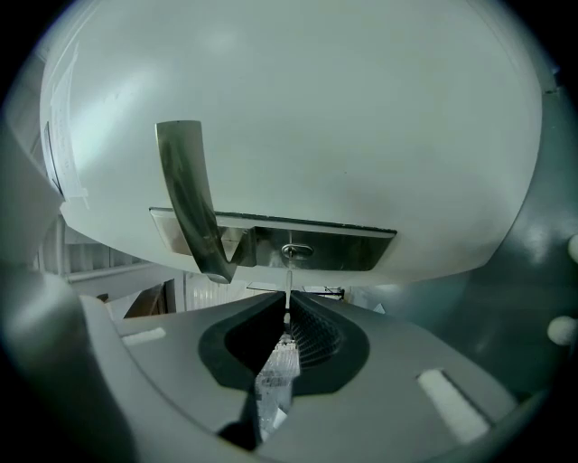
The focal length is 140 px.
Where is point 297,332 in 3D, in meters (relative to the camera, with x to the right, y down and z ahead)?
(0.005, 0.079, 0.088)

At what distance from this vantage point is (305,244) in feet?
0.513

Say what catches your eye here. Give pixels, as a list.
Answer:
- key (287, 298)
- keyhole (295, 250)
- steel lock plate (337, 247)
- lever handle (193, 193)

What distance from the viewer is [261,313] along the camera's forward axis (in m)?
0.070

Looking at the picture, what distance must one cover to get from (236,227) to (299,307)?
4.05 inches

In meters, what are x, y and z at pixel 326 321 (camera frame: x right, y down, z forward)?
(0.020, 0.051, 0.064)

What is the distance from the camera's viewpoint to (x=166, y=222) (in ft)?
0.434

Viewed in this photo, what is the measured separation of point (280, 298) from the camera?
0.090 metres

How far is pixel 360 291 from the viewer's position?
56.21 inches

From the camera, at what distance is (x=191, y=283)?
2025mm

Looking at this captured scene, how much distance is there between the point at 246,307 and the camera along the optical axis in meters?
0.070

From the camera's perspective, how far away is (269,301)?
8.2 cm

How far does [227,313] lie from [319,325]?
0.052 metres

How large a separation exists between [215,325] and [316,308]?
0.183ft
